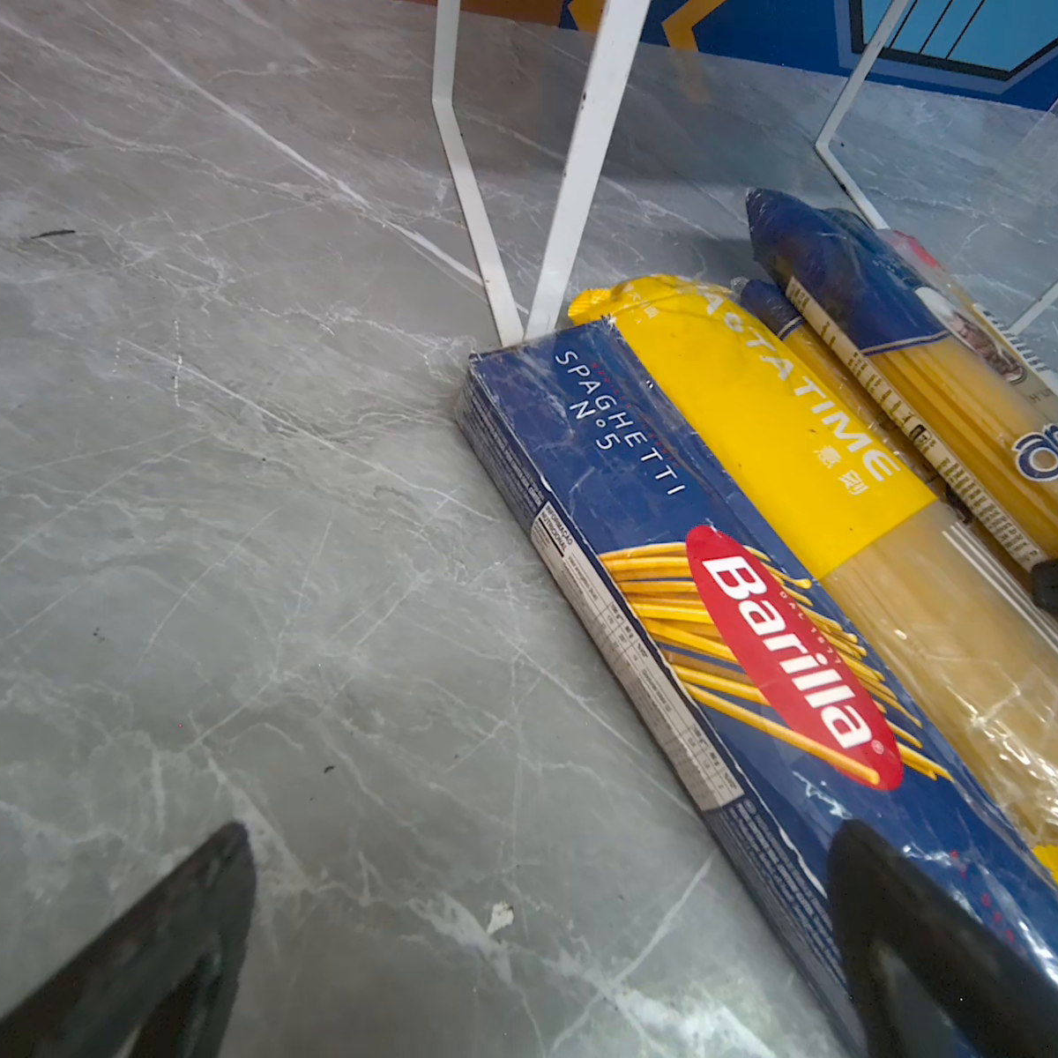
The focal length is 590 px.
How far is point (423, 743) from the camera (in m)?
0.178
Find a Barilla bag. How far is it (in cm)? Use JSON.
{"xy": [797, 740], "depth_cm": 16.4}
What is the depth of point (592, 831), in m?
0.177
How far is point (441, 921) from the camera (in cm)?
15.7
